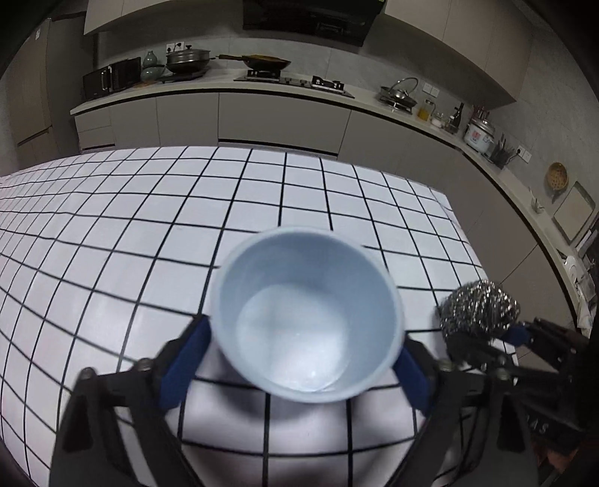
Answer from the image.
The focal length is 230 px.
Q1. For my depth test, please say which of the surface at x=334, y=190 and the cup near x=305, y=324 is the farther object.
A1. I'd go with the surface at x=334, y=190.

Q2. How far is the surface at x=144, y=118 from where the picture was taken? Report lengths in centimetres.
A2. Around 108.2 centimetres.

